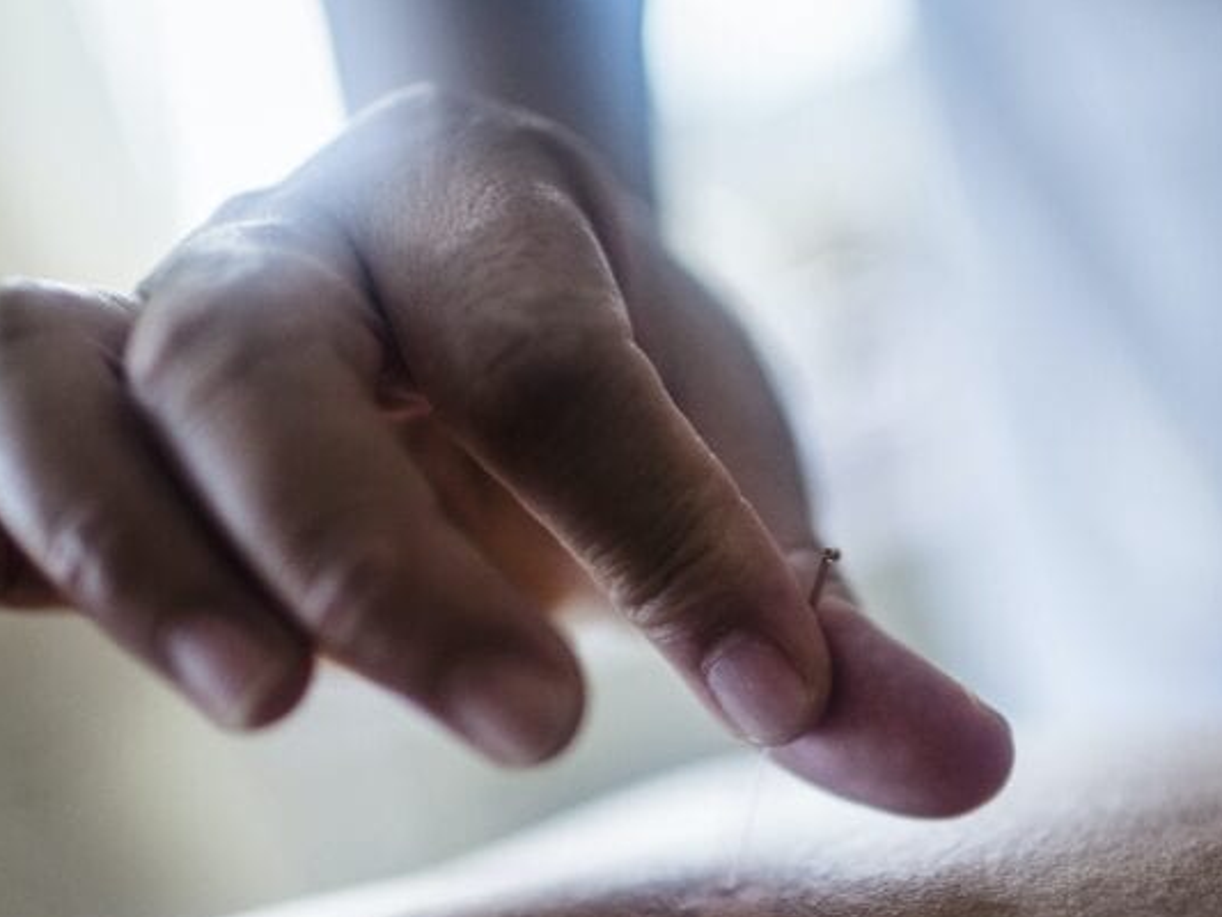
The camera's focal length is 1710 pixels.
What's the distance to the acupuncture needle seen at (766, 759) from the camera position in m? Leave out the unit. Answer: 0.196
